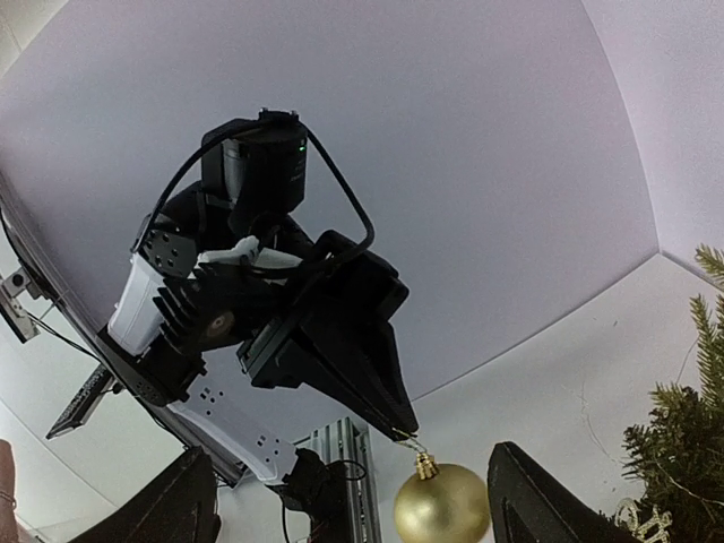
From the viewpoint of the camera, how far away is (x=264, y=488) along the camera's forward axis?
71.3 centimetres

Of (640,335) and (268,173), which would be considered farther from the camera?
(640,335)

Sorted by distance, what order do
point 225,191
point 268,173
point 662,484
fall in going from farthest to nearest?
point 225,191 → point 268,173 → point 662,484

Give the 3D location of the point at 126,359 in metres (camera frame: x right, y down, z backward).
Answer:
(-0.269, 0.103, -0.398)

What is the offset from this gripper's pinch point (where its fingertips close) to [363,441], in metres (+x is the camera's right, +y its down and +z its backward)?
(0.019, 0.277, -0.615)

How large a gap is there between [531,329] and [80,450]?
1.717m

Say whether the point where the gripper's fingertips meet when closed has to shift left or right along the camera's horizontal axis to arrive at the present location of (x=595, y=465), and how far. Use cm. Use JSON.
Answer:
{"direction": "right", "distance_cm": 32.8}

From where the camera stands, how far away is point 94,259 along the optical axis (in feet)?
1.929

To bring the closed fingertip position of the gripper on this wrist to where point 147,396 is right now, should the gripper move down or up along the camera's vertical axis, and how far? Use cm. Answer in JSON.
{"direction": "down", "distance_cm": 10.3}

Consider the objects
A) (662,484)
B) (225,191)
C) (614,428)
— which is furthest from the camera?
(614,428)

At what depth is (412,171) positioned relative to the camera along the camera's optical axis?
569 mm

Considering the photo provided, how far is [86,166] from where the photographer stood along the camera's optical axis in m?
0.526

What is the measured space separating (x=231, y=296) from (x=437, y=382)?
0.639 metres

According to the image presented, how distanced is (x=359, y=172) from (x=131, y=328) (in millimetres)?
378

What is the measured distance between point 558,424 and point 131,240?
745 millimetres

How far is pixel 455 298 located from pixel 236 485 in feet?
2.054

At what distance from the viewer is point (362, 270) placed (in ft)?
0.748

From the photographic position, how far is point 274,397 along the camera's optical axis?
0.722m

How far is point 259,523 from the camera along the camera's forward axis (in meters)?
0.633

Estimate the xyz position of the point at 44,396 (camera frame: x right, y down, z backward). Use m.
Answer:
(-1.209, 0.485, -1.133)

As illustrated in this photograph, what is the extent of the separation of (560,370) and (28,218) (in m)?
0.996

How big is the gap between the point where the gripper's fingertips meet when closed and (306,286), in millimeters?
122

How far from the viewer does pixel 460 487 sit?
0.538 ft

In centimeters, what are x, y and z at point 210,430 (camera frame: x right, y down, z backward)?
(-19.4, 21.4, -47.3)

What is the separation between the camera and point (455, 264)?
0.630 meters
